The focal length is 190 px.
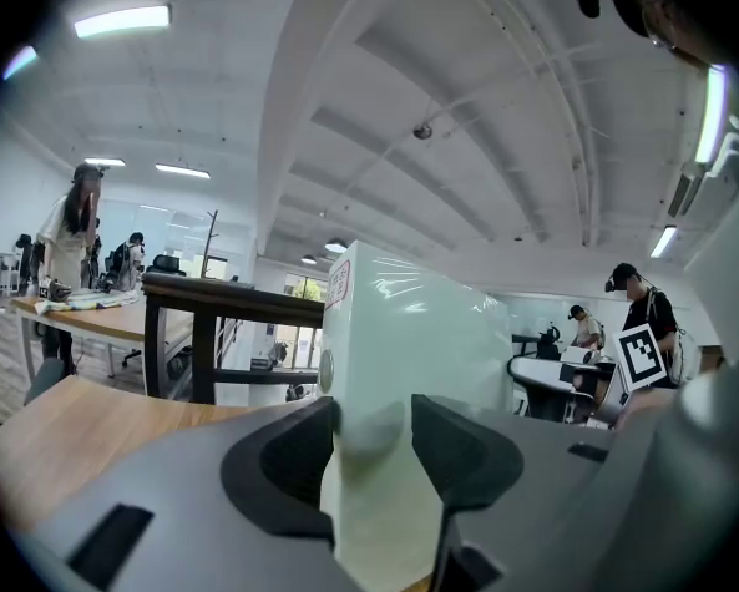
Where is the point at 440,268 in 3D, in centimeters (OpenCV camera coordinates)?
(266.1, -104.3, 679.1)

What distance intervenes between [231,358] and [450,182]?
15.716 ft

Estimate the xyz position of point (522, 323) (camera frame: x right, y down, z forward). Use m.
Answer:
(5.120, 0.882, 5.218)

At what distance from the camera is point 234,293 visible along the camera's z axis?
0.425 metres

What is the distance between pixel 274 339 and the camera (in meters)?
7.492

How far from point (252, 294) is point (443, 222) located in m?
5.570

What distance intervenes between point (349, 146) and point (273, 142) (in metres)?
2.132

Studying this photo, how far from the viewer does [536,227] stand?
352.2 centimetres

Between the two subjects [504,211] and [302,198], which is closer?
[504,211]

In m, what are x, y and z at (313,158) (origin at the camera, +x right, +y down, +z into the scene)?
(-1.159, -2.836, 3.352)

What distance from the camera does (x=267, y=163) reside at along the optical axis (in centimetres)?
167.2

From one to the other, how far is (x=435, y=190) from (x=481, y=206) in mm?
1243

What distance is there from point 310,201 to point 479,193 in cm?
419.0

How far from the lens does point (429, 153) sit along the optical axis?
2.816 m

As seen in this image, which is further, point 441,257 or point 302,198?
point 441,257

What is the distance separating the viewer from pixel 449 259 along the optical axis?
258.10 inches

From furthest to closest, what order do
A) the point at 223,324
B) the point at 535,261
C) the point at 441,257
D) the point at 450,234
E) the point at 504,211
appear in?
the point at 441,257, the point at 450,234, the point at 535,261, the point at 504,211, the point at 223,324

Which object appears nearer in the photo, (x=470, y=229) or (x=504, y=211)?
(x=504, y=211)

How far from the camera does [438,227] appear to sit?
538.0cm

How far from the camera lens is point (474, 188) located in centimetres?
335.2

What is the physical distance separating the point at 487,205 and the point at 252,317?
4926 millimetres

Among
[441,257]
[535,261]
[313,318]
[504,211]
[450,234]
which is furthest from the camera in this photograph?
[441,257]

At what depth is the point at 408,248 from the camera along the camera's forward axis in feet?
22.978
